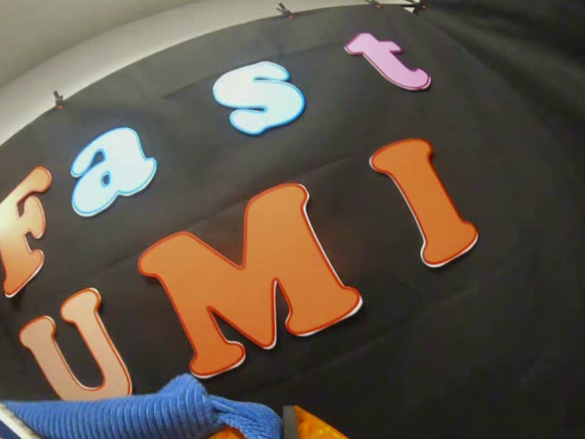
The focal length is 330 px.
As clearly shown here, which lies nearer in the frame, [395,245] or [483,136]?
[395,245]

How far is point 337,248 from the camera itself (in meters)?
0.60

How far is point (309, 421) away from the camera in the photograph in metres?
0.10

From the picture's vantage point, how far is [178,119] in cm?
72.3

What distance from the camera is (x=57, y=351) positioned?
0.50 meters

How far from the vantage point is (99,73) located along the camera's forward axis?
2.897ft

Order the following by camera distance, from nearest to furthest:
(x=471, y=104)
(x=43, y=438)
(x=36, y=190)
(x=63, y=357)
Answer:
1. (x=43, y=438)
2. (x=63, y=357)
3. (x=36, y=190)
4. (x=471, y=104)

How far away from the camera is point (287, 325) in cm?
54.4

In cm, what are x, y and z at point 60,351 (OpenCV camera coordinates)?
(-51.3, 30.5, 50.6)

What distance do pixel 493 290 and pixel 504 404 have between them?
327 millimetres

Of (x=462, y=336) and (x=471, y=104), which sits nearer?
(x=462, y=336)

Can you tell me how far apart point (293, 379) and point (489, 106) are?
3.209ft

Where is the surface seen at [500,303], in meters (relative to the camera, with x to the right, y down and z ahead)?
(0.469, 0.185, 0.580)

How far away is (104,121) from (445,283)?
95.8cm

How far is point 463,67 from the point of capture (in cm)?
83.5

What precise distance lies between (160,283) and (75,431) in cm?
51.4

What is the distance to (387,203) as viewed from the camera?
63.8 centimetres

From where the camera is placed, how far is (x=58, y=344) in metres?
0.51

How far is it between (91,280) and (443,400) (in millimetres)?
810

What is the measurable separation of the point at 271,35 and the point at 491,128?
708 mm

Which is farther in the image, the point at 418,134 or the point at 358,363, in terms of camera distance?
the point at 418,134

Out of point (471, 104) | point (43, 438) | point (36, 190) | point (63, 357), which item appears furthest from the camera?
point (471, 104)

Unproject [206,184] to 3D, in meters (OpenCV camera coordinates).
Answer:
(-0.178, -0.088, 0.648)
